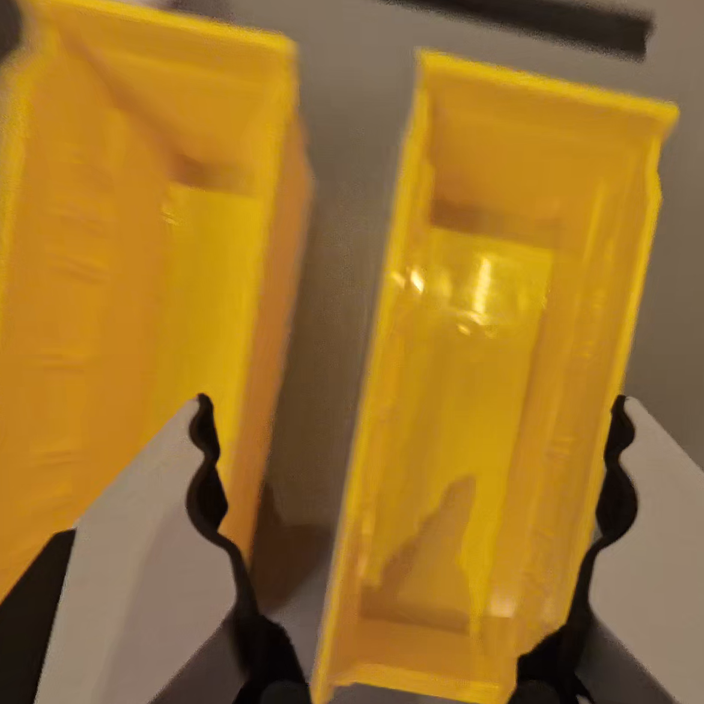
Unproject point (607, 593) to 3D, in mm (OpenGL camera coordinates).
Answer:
(38, -36, -62)

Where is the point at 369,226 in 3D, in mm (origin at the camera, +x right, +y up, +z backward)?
(15, 71, -315)

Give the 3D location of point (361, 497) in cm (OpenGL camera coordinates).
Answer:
(0.5, -6.8, -21.2)

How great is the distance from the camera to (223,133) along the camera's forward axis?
0.951 ft

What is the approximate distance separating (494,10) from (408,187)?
0.180m

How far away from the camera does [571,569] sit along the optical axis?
185mm

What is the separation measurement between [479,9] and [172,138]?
19.4 centimetres

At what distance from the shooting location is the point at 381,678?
23.3 cm

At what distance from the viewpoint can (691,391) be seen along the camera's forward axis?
27.8cm

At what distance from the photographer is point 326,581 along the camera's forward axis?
0.953 ft

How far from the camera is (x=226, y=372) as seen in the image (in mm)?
314

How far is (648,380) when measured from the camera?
283 mm

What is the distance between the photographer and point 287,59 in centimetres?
22.4

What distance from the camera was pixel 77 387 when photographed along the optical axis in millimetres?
264
